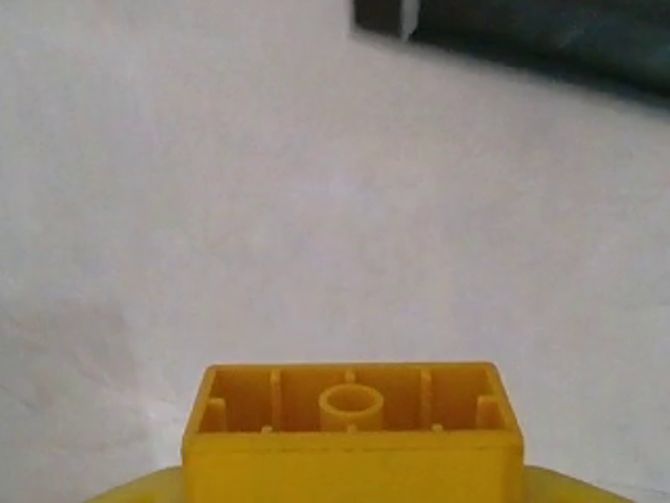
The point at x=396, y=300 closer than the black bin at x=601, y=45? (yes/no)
no

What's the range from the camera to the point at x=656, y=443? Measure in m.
0.237 meters

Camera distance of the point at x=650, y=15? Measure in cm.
17.6 centimeters

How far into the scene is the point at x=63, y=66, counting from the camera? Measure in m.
0.260 meters

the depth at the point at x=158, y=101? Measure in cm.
25.5 centimeters

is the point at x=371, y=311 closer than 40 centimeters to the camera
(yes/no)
yes

